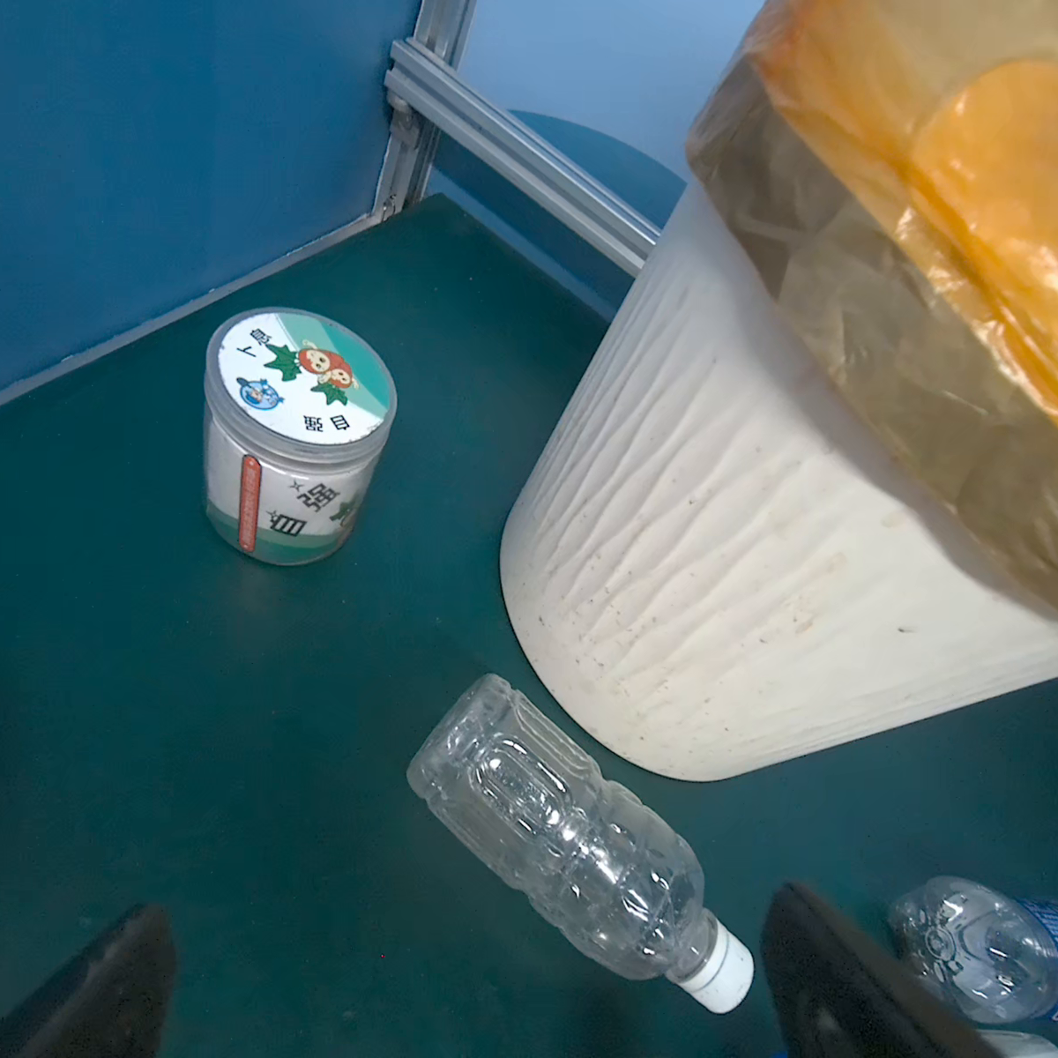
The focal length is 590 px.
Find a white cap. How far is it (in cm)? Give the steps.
Location: (719, 982)
Opposite edges: (700, 1002), (743, 944)
Span in the image = √((743 − 700)² + (1002 − 944)²) = 72 px
Actual span ≈ 2.8 cm
Depth = focal length × actual span / span in the image = 590 × 2.8 / 72 = 22.9 cm
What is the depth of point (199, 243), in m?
0.393
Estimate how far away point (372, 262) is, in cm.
46.2
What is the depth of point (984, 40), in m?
0.124
